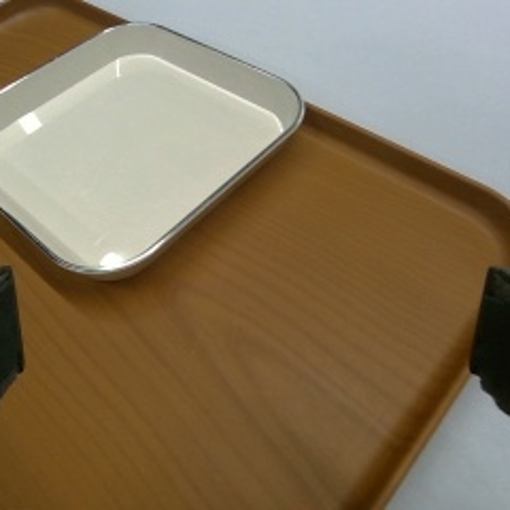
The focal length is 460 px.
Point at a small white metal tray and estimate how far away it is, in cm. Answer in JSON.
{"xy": [105, 149], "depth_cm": 25.1}
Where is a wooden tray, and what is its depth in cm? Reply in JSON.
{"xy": [241, 379], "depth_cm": 17.3}
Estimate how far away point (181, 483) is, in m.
0.155
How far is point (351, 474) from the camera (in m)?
0.151
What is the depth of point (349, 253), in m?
0.199
